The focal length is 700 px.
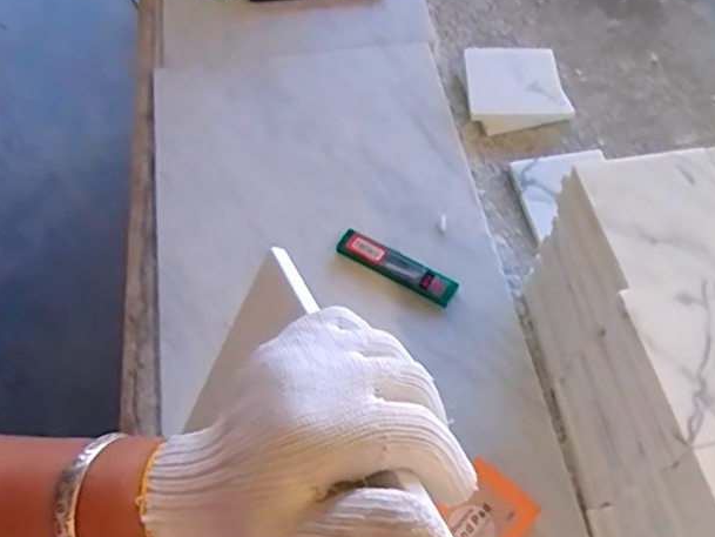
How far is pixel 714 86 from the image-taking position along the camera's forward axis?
781mm

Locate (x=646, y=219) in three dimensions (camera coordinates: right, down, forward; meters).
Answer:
(0.190, -0.032, 0.448)

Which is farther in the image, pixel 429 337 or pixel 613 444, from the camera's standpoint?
pixel 429 337

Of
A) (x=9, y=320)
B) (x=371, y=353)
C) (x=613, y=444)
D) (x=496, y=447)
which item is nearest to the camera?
(x=371, y=353)

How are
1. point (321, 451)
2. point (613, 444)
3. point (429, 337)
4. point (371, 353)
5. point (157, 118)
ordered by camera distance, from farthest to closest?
point (157, 118), point (429, 337), point (613, 444), point (371, 353), point (321, 451)

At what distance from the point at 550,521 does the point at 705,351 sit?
0.19 m

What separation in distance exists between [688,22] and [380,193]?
462 millimetres

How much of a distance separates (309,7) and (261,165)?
24.6 centimetres

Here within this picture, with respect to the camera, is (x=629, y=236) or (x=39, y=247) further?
(x=39, y=247)

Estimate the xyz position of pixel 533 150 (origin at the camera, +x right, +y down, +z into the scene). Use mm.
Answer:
(188, -125, 733)

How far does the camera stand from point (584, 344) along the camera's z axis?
51.7cm

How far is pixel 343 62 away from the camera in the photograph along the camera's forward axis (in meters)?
0.76

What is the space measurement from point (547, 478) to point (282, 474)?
331 mm

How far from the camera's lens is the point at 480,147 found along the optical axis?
72.8 cm

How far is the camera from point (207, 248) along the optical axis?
2.159 feet

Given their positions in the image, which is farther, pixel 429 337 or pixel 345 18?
pixel 345 18

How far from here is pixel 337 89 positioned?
74.5 centimetres

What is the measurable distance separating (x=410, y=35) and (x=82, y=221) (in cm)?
124.2

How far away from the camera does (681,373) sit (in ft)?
1.29

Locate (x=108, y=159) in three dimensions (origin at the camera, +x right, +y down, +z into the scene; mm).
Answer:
(-655, -289, 1897)

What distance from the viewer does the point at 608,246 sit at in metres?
0.44

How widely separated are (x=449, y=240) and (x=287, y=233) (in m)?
0.15

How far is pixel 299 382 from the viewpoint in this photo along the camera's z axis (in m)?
0.28
